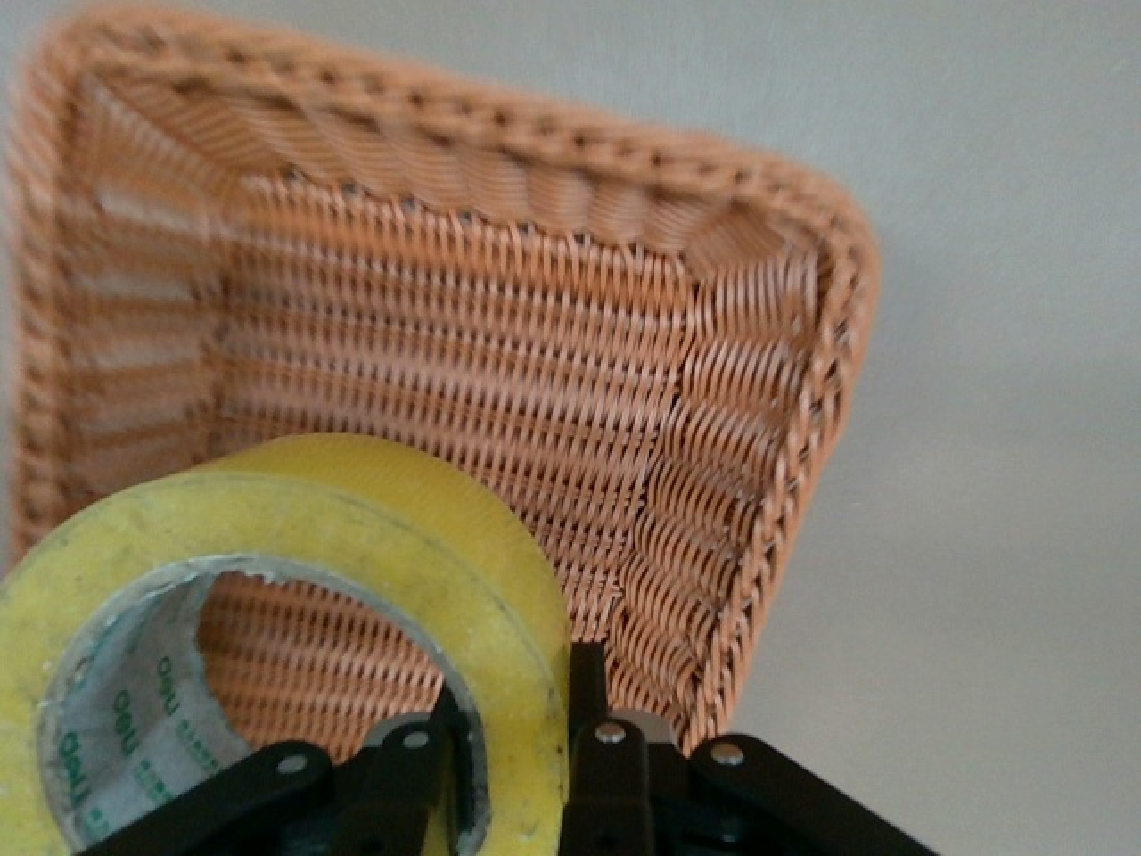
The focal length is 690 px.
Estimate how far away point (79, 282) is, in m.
0.21
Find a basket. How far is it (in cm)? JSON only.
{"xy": [282, 232], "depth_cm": 24.2}
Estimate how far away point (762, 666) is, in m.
0.30
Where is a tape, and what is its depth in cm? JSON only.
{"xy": [113, 723], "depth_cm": 14.1}
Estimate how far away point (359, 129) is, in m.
0.21
